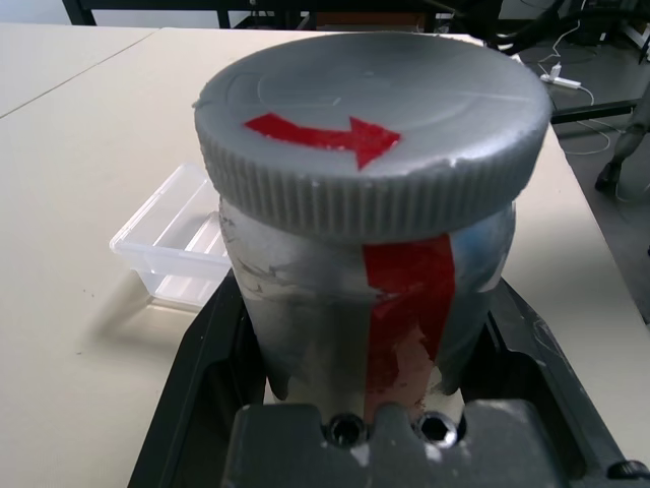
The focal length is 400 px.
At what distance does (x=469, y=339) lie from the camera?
79 millimetres

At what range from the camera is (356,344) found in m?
0.070

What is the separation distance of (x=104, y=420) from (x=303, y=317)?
0.166 meters

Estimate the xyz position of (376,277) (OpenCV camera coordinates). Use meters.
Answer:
(0.007, 0.005, 0.061)

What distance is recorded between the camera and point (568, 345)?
210 mm

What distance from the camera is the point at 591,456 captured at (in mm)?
60

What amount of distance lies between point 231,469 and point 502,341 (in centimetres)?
5.5

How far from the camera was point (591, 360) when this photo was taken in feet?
0.667

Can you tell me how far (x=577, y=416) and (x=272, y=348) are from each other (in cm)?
5.5

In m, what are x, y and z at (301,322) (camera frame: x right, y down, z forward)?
(-0.005, 0.014, 0.070)

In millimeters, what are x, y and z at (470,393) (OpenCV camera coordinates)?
(32, 33, 89)

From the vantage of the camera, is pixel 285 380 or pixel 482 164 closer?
pixel 482 164

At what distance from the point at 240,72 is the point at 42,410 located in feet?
0.647

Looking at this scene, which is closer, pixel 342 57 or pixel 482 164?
pixel 482 164

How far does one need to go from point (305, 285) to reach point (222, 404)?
0.117 ft

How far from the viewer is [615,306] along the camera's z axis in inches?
8.98

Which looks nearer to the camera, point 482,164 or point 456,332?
point 482,164

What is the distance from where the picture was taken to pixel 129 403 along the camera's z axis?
189 mm

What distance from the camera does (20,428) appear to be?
0.585ft

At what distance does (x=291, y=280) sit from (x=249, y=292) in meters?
0.015

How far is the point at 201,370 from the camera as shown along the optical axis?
76mm
